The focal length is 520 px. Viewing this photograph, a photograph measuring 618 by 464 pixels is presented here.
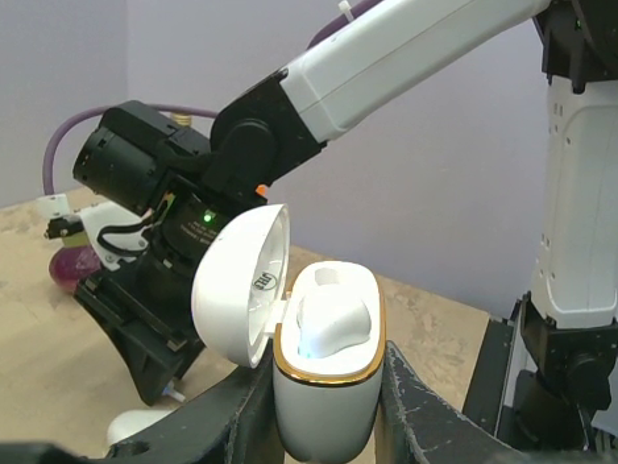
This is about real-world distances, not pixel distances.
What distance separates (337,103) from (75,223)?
0.240 m

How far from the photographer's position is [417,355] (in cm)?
59.1

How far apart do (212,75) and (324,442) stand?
83.3 centimetres

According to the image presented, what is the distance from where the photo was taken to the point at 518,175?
68.9 centimetres

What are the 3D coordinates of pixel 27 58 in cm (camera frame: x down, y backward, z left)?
(-23.9, -76.8, 38.9)

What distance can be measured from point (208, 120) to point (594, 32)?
0.682 metres

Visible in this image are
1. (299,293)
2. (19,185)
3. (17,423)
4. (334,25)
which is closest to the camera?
(299,293)

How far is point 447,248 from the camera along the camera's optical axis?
2.508 feet

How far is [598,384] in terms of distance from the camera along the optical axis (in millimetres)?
395

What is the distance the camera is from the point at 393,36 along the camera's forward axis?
31.5cm

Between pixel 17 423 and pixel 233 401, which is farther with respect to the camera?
pixel 17 423

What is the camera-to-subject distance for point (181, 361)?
0.419m

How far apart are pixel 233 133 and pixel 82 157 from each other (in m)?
0.105

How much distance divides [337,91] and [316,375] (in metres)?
0.261

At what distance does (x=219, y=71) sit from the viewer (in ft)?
2.810

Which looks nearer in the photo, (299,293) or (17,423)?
(299,293)

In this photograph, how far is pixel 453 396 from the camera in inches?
20.84

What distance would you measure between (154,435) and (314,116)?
27.5cm

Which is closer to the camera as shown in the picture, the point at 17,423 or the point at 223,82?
the point at 17,423

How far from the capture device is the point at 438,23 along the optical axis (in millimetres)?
312

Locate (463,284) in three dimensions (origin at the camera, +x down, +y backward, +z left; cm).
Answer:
(8.0, -76.9, -23.7)

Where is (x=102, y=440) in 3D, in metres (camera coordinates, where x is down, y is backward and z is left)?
(0.168, -0.418, 0.166)

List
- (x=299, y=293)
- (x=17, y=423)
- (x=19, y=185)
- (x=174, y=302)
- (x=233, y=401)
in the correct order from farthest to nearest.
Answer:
(x=19, y=185) > (x=17, y=423) > (x=174, y=302) > (x=299, y=293) > (x=233, y=401)
